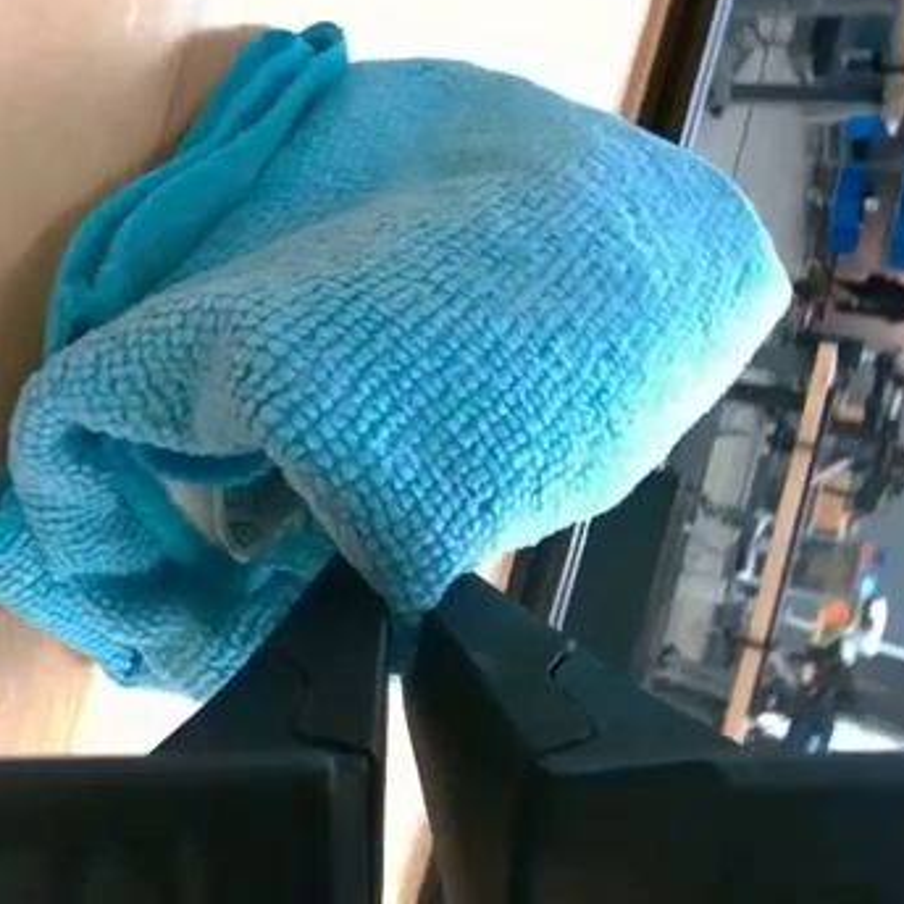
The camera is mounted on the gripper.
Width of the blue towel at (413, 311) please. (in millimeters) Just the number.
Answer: 105
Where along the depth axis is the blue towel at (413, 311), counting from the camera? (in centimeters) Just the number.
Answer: 9.1
